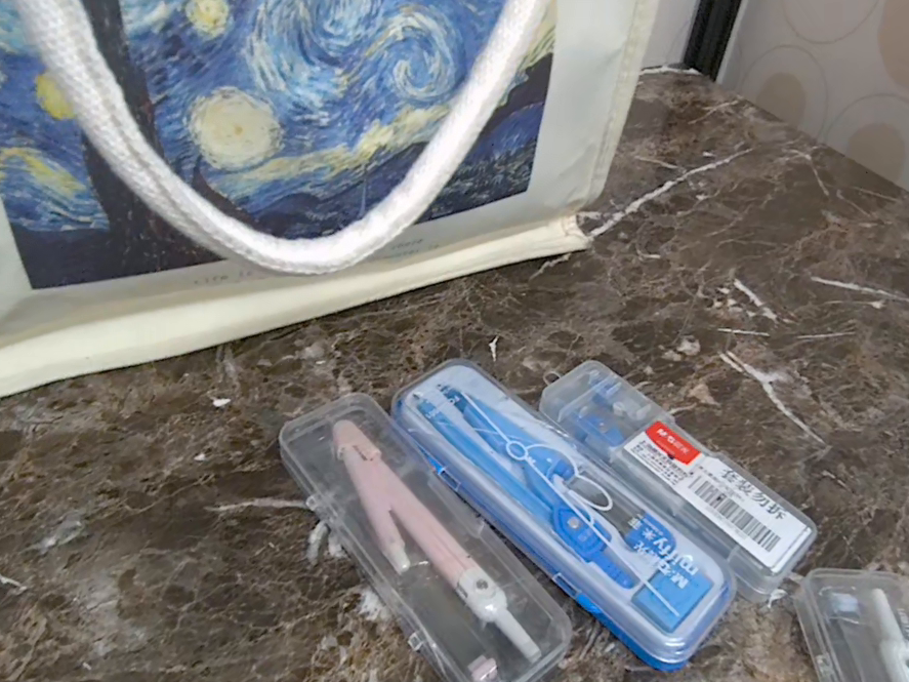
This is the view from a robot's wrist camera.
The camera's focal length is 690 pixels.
Operator: wondering how long the labelled case at (616, 551) is
Robot: Approx. 15.7 cm
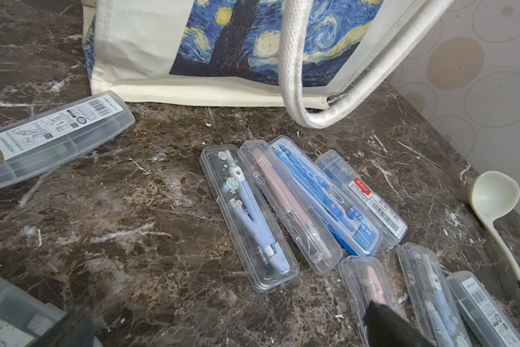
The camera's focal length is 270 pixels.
Operator: wondering how long the frosted plastic compass case at (268, 258) is
Robot: Approx. 13.6 cm
